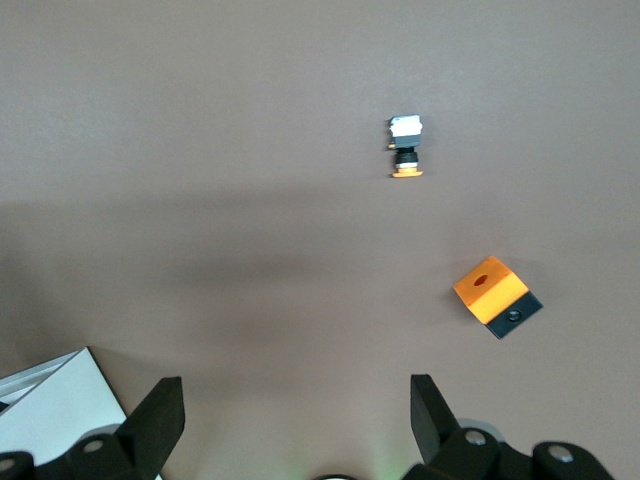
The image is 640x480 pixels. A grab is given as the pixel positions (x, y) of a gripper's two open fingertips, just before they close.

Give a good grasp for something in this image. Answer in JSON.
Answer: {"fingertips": [[470, 318], [524, 276]]}

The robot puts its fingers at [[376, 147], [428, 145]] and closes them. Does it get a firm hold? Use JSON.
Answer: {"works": true}

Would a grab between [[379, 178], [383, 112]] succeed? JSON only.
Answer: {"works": false, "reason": "slips"}

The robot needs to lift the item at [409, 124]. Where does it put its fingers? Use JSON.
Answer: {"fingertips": [[380, 148], [424, 144]]}

